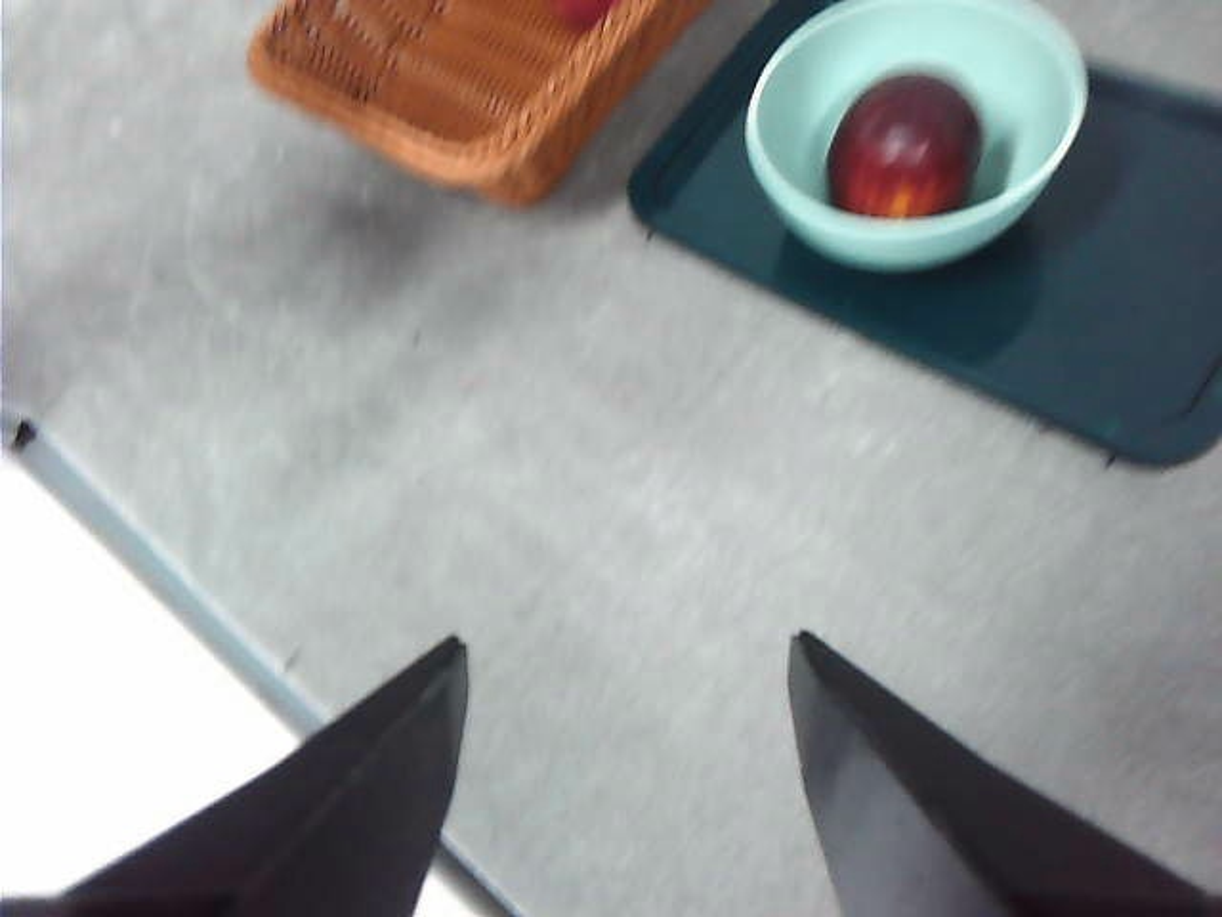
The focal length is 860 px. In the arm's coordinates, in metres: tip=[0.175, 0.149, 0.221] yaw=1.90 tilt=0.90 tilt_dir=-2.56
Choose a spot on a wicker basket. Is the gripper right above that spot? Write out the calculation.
Wicker basket: at (461, 85)
Where the gripper would land: (798, 809)
Gap right in the picture ≈ -0.147 m
Gap up in the picture ≈ 0.367 m
Picture right, in the arm's axes = (cos(yaw), sin(yaw)) = (cos(1.90), sin(1.90)) = (-0.323, 0.946)
Picture up, in the arm's axes = (-sin(yaw), cos(yaw)) = (-0.946, -0.323)
Move = gap right · picture right + gap up · picture up = -0.147 · (-0.323, 0.946) + 0.367 · (-0.946, -0.323) = (-0.300, -0.258) m
Target = tip + move = (0.175, 0.149) + (-0.300, -0.258) = (-0.125, -0.109) m
Length of the move = √((-0.300)² + (-0.258)²) = 0.396 m
Lined up (within 0.02 m)? 0.396 ≥ 0.02, so no
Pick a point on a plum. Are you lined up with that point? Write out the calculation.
Plum: at (904, 144)
Where the gripper would land: (798, 809)
Gap right in the picture ≈ 0.066 m
Gap up in the picture ≈ 0.220 m
Picture right, in the arm's axes = (cos(yaw), sin(yaw)) = (cos(1.90), sin(1.90)) = (-0.323, 0.946)
Picture up, in the arm's axes = (-sin(yaw), cos(yaw)) = (-0.946, -0.323)
Move = gap right · picture right + gap up · picture up = 0.066 · (-0.323, 0.946) + 0.220 · (-0.946, -0.323) = (-0.229, -0.009) m
Target = tip + move = (0.175, 0.149) + (-0.229, -0.009) = (-0.054, 0.140) m
Length of the move = √((-0.229)² + (-0.009)²) = 0.229 m
Lined up (within 0.02 m)? 0.229 ≥ 0.02, so no
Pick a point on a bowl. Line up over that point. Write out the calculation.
Bowl: at (915, 218)
Where the gripper would land: (798, 809)
Gap right in the picture ≈ 0.067 m
Gap up in the picture ≈ 0.202 m
Picture right, in the arm's axes = (cos(yaw), sin(yaw)) = (cos(1.90), sin(1.90)) = (-0.323, 0.946)
Picture up, in the arm's axes = (-sin(yaw), cos(yaw)) = (-0.946, -0.323)
Move = gap right · picture right + gap up · picture up = 0.067 · (-0.323, 0.946) + 0.202 · (-0.946, -0.323) = (-0.213, -0.002) m
Target = tip + move = (0.175, 0.149) + (-0.213, -0.002) = (-0.038, 0.147) m
Length of the move = √((-0.213)² + (-0.002)²) = 0.213 m
Lined up already (within 0.02 m)? 0.213 ≥ 0.02, so no
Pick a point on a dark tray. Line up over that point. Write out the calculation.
Dark tray: at (1108, 325)
Where the gripper would land: (798, 809)
Gap right in the picture ≈ 0.131 m
Gap up in the picture ≈ 0.167 m
Picture right, in the arm's axes = (cos(yaw), sin(yaw)) = (cos(1.90), sin(1.90)) = (-0.323, 0.946)
Picture up, in the arm's axes = (-sin(yaw), cos(yaw)) = (-0.946, -0.323)
Move = gap right · picture right + gap up · picture up = 0.131 · (-0.323, 0.946) + 0.167 · (-0.946, -0.323) = (-0.200, 0.070) m
Target = tip + move = (0.175, 0.149) + (-0.200, 0.070) = (-0.025, 0.219) m
Length of the move = √((-0.200)² + 0.070²) = 0.212 m
Lined up already (within 0.02 m)? 0.212 ≥ 0.02, so no
